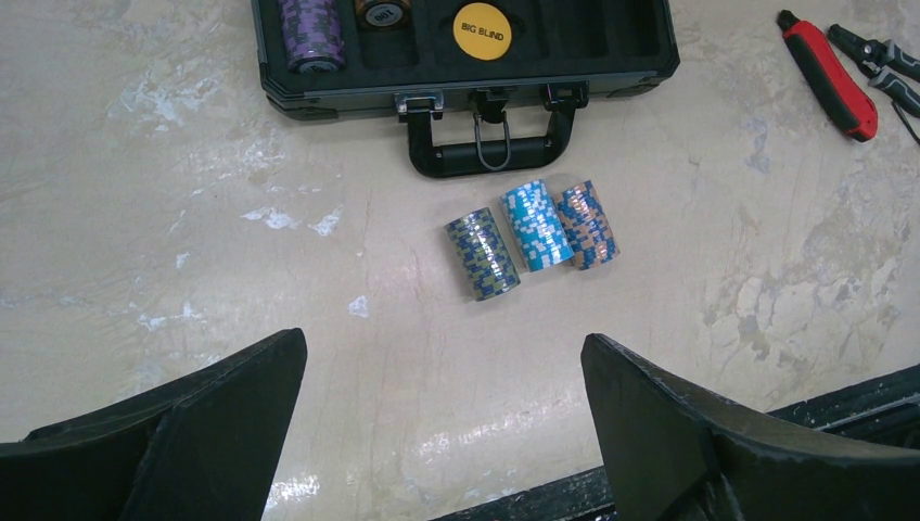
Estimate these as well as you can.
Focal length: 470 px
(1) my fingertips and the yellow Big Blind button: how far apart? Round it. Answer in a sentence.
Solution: The straight-line distance between the gripper tips and the yellow Big Blind button is 0.31 m.
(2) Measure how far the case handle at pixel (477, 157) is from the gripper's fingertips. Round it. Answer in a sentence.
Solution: The separation between the fingertips and the case handle at pixel (477, 157) measures 0.25 m.
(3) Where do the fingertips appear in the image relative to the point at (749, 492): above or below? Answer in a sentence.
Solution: In the image, the fingertips are above the point at (749, 492).
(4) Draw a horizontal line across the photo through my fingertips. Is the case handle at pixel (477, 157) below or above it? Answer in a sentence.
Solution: In the photo, the case handle at pixel (477, 157) is above the fingertips.
